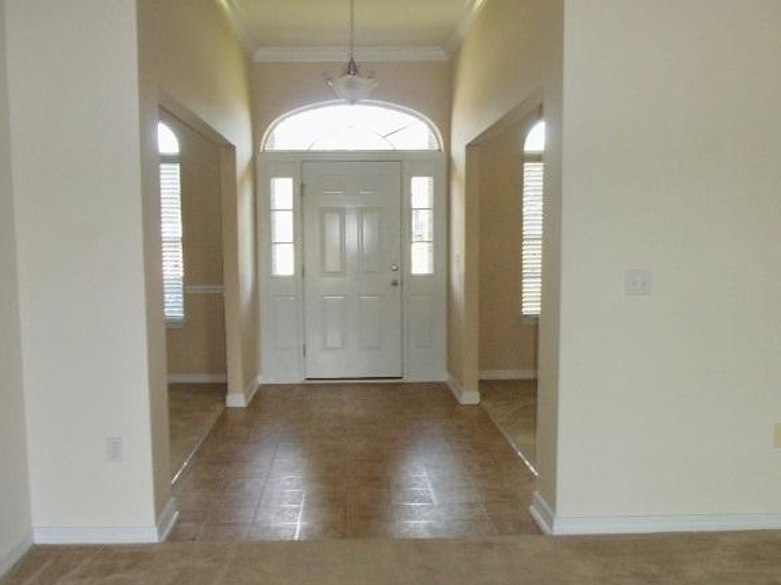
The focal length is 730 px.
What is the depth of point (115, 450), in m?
3.25
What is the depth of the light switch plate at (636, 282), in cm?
318.4
